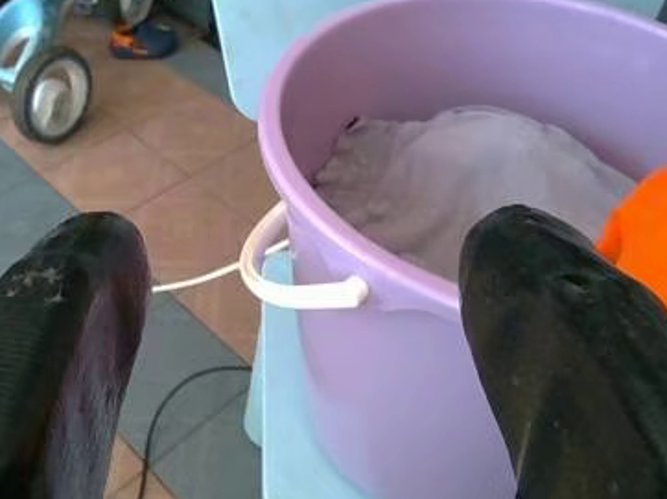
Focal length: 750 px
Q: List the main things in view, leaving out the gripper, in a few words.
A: Bucket, cloth, light blue furniture, wheel, shoe, cables, orange object, tiled floor
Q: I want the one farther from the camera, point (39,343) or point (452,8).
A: Of point (39,343) and point (452,8), the one farther from the camera is point (452,8).
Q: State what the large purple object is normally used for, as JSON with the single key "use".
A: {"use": "holding and carrying water or other contents"}
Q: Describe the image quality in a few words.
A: Slightly soft and grainy, low resolution
